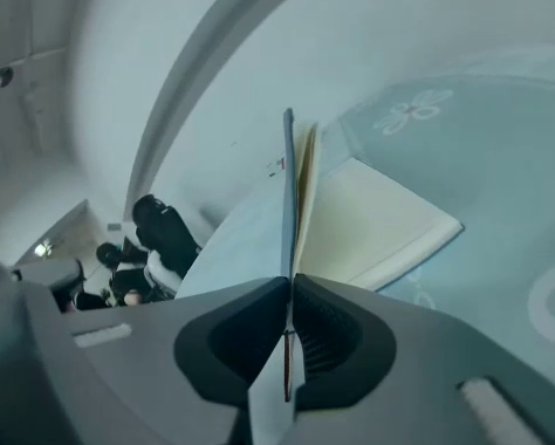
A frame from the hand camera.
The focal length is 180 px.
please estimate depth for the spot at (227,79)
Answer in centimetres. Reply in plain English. Looking through the camera, the spot at (227,79) is about 71 centimetres away.
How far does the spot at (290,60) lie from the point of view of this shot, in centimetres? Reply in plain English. From the lens, the spot at (290,60) is about 58 centimetres away.
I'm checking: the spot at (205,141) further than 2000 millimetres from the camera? No
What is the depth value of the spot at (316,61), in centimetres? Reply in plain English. The distance between the lens and the spot at (316,61) is 55 centimetres.
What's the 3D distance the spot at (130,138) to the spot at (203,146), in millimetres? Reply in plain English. The straight-line distance between the spot at (130,138) and the spot at (203,146) is 612 millimetres.
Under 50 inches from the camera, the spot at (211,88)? Yes
